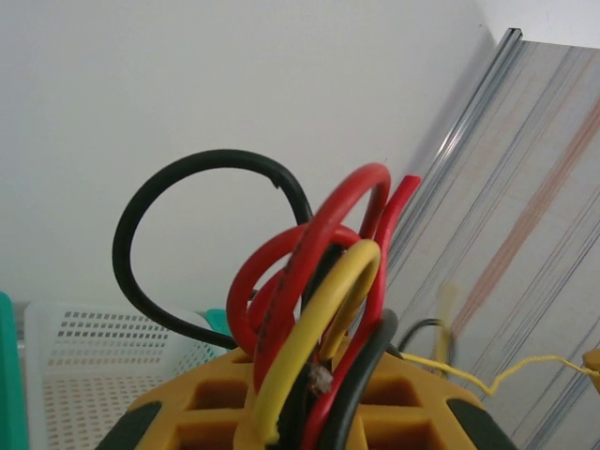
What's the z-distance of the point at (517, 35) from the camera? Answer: Looks like 34.2 inches.
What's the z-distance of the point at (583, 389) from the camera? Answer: Looks like 25.8 inches.
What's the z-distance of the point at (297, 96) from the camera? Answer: Looks like 27.1 inches.
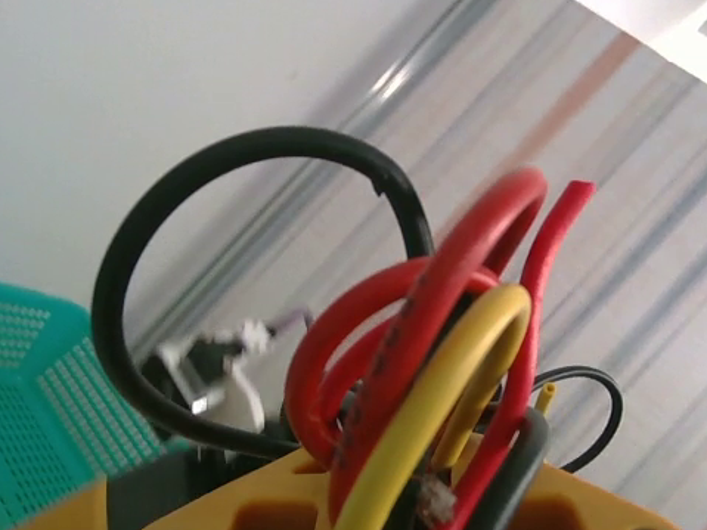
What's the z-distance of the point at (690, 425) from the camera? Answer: Looks like 28.1 inches.
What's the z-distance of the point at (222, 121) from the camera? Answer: Looks like 33.4 inches.
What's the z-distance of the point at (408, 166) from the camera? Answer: Looks like 36.3 inches.
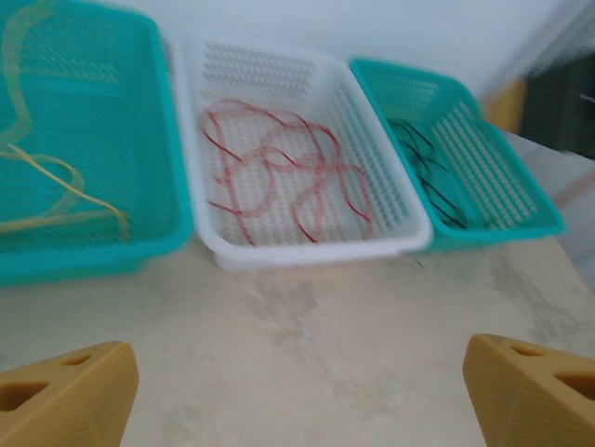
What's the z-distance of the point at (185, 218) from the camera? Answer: Looks like 12.1 inches.
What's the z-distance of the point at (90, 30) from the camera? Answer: Looks like 17.4 inches.
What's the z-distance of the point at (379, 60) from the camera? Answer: Looks like 23.8 inches.
